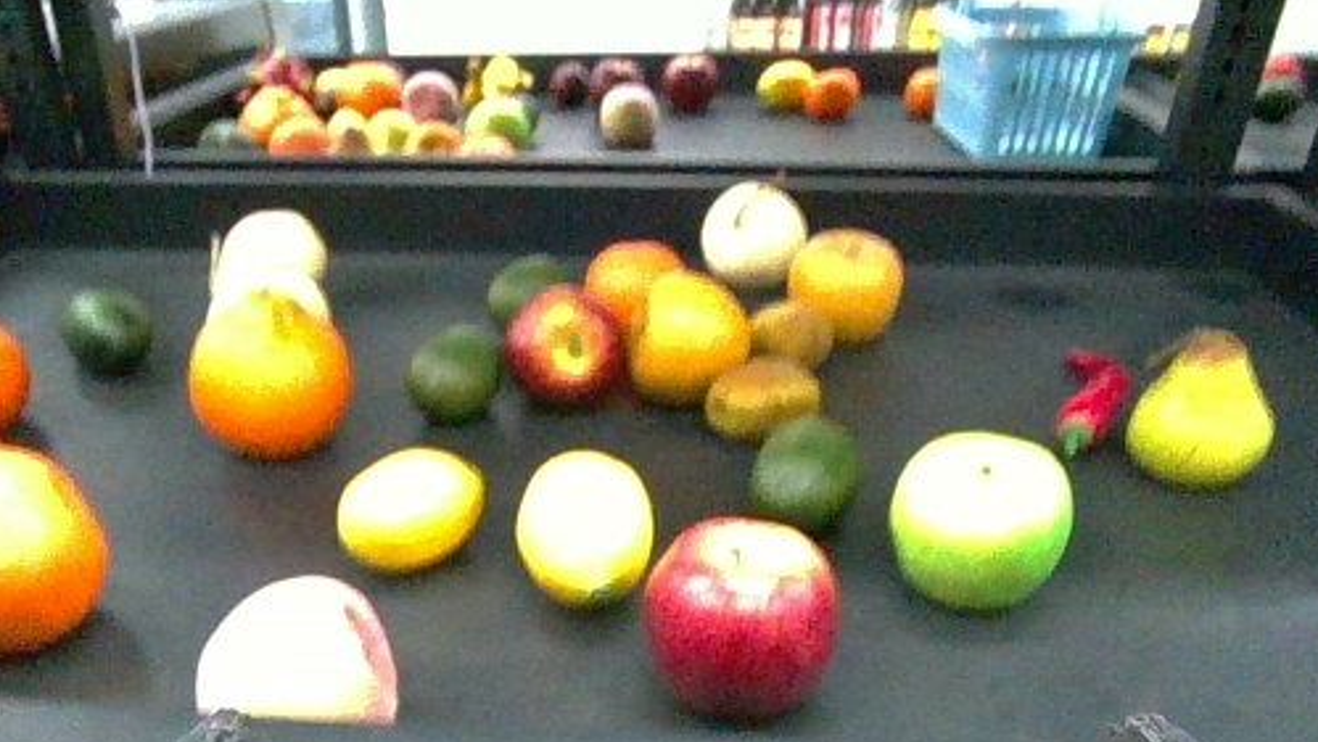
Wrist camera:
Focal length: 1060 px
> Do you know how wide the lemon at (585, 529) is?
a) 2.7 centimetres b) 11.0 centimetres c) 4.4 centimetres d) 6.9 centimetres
d
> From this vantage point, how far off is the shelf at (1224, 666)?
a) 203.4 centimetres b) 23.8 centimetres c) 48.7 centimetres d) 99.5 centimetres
c
